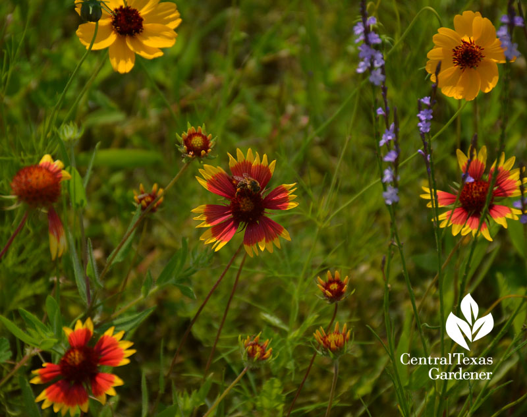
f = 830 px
the green stem at (141, 219) width - 2 millimetres
the green leaf at (124, 158) measured width - 12 millimetres
the narrow green leaf at (77, 268)–the green leaf at (124, 158) distance - 161 millimetres
estimated width of the indian blanket flower at (244, 204) - 49 millimetres
estimated depth of the green stem at (141, 219) - 374 millimetres
the green leaf at (124, 158) compared to the indian blanket flower at (244, 204), nearer - The indian blanket flower
